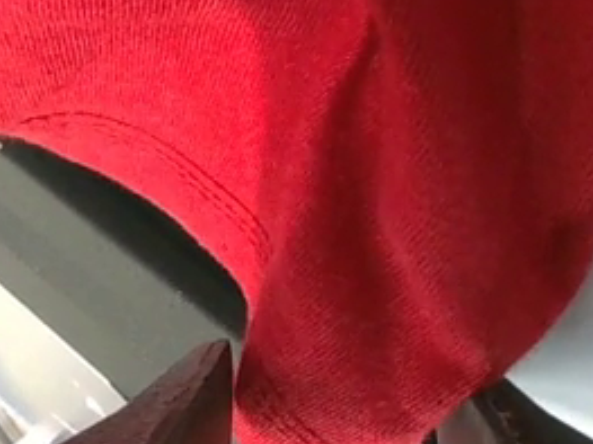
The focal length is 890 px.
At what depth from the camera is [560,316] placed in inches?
5.10

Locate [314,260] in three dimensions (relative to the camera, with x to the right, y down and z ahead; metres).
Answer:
(0.002, 0.005, 0.126)

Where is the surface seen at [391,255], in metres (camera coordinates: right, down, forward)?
(0.012, 0.004, 0.118)

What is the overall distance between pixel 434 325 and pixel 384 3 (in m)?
0.04

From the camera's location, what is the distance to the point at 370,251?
0.12m

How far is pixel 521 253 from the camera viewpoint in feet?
0.36

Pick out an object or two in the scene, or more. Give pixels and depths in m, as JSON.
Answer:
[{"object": "bunched hem", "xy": [332, 411], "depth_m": 0.130}]

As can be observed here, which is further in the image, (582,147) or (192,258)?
(192,258)

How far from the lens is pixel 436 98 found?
0.322 ft

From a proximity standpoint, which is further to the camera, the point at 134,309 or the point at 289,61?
the point at 134,309

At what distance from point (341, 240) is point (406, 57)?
34mm

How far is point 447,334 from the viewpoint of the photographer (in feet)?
0.39

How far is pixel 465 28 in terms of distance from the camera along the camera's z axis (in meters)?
0.09

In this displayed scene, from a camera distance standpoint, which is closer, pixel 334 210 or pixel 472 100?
pixel 472 100

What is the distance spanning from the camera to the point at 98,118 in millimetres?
154

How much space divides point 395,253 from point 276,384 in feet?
0.10

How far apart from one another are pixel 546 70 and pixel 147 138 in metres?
0.08

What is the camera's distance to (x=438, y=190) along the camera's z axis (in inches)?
4.10
